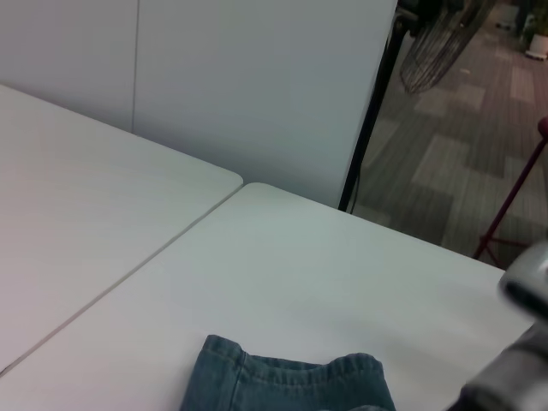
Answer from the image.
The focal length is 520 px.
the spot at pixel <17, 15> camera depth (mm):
944
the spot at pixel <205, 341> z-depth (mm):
510
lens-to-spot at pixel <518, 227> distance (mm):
2442
